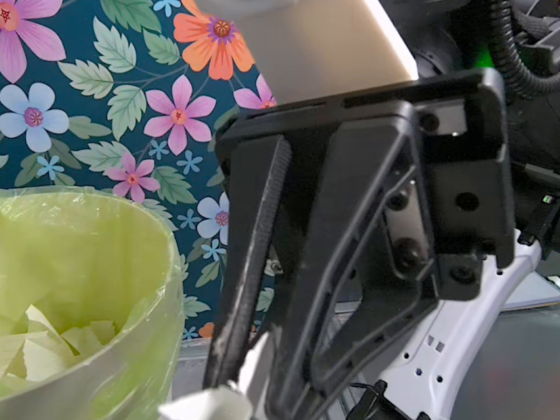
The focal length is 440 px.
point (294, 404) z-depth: 4.5 inches
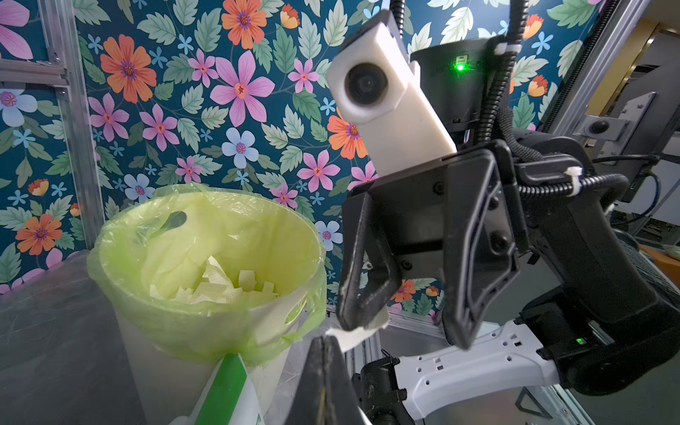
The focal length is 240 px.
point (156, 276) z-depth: 14.7 inches
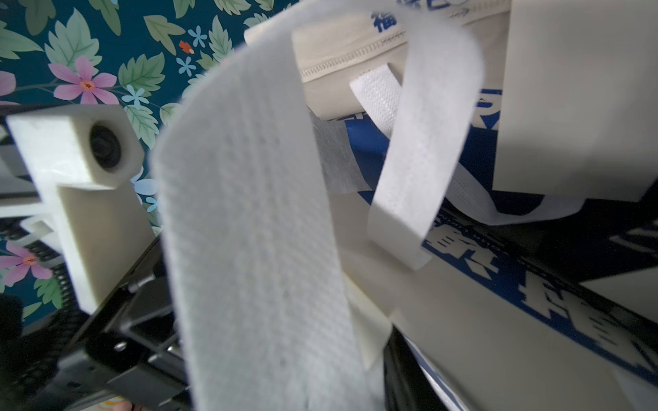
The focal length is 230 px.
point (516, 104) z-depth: 4.5 inches
